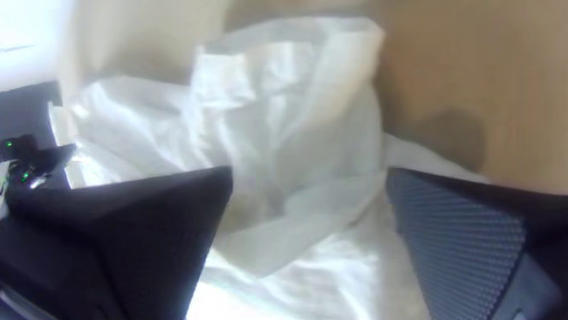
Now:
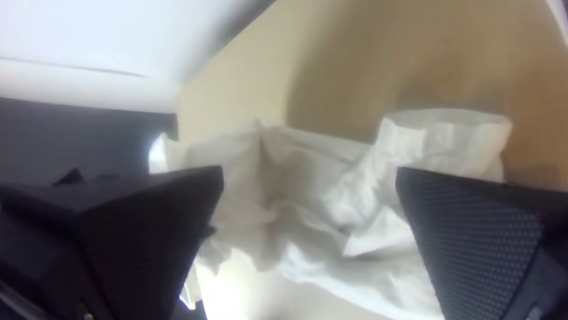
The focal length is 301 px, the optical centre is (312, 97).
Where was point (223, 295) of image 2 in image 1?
hidden
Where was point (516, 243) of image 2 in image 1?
on the gripper
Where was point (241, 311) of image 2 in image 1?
hidden
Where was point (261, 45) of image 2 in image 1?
out of view
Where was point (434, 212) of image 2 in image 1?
on the gripper
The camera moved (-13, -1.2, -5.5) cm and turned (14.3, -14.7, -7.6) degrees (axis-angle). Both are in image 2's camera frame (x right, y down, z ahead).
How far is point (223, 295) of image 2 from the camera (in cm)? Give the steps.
Match in image 1: hidden, so can't triangulate
Estimated depth ≈ 57.7 cm
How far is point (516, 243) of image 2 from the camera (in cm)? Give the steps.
Match in image 1: it moves with the camera, so can't triangulate
Estimated depth ≈ 4.5 cm
